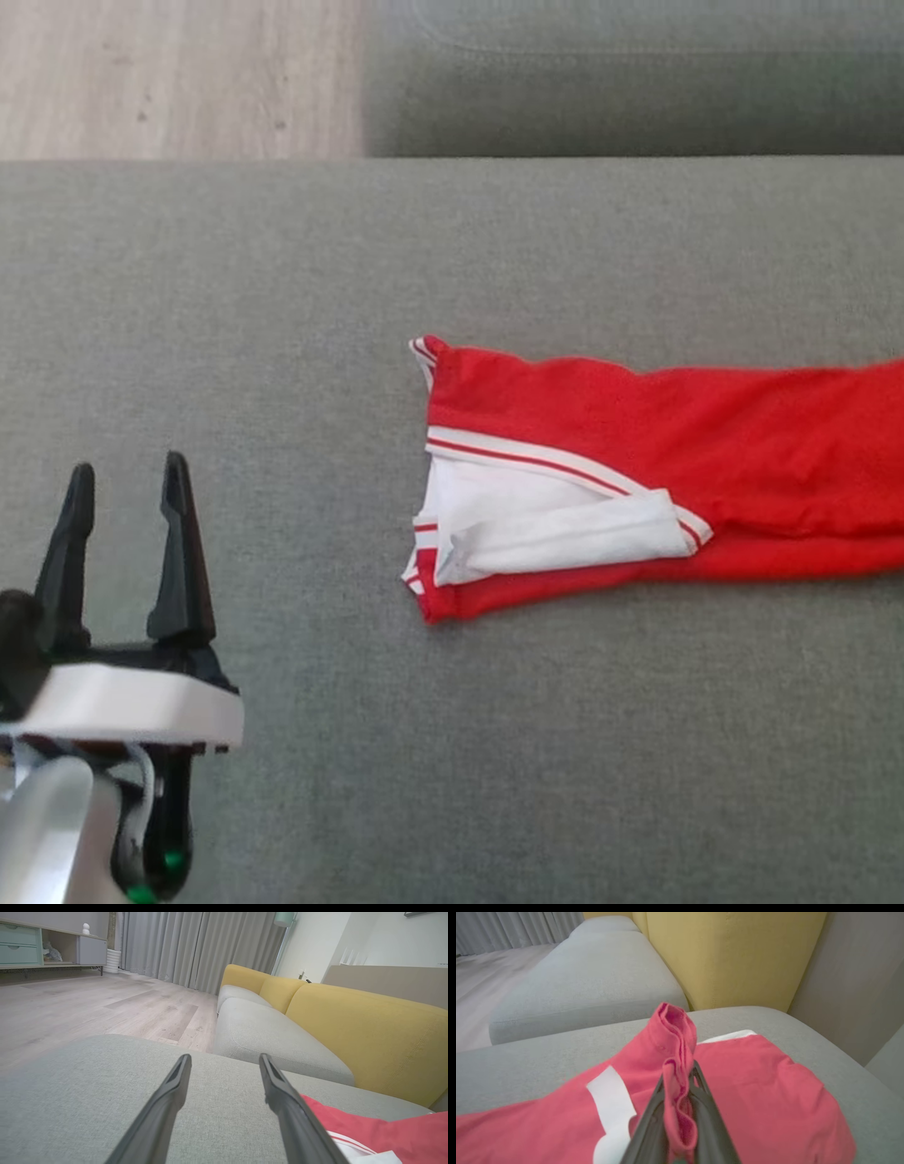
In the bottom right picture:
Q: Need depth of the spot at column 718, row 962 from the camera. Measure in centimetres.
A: It's about 44.8 cm away.
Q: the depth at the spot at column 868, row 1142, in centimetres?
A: It's 15.1 cm away.
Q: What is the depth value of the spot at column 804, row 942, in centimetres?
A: 44.6 cm or so.
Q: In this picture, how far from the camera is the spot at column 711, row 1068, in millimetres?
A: The camera is 192 mm from the spot at column 711, row 1068.
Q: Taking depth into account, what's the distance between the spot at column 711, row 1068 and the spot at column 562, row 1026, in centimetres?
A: About 43.8 cm, straight-line.
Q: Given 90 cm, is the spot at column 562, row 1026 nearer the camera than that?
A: Yes
